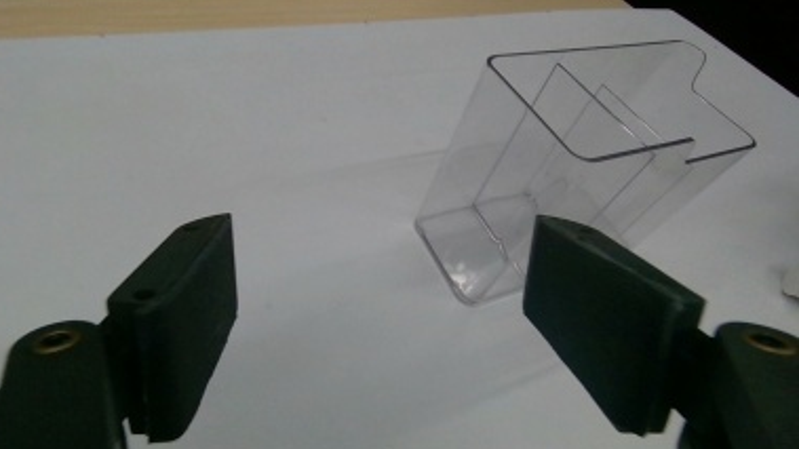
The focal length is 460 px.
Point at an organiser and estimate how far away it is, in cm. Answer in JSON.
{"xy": [593, 142], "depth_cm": 19.2}
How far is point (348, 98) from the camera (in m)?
0.31
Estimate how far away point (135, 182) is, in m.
0.24
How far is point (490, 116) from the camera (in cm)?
18.2
